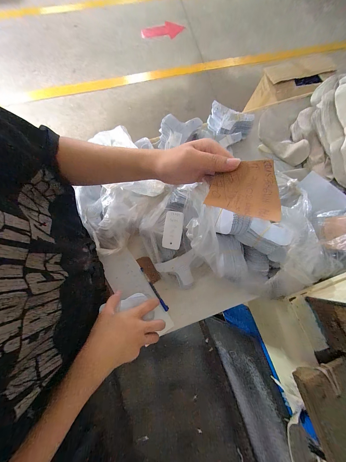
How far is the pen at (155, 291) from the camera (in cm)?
54.9
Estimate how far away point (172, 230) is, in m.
0.521
